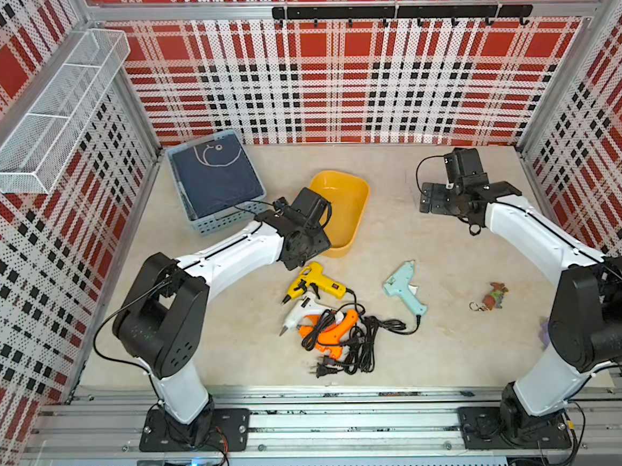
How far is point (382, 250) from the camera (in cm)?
101.1
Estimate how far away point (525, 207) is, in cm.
60.6
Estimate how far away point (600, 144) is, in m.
0.95
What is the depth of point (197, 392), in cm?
62.7
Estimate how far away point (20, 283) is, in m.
0.73
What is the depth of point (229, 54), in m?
1.03
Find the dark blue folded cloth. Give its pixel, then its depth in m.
(214, 175), 1.082 m
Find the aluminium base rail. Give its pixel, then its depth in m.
(298, 438), 0.742 m
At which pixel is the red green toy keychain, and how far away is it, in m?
(493, 299), 0.904 m
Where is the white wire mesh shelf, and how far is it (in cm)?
(32, 159), 69.5 cm
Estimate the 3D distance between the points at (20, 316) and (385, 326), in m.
0.71
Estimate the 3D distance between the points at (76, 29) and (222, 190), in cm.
49.8
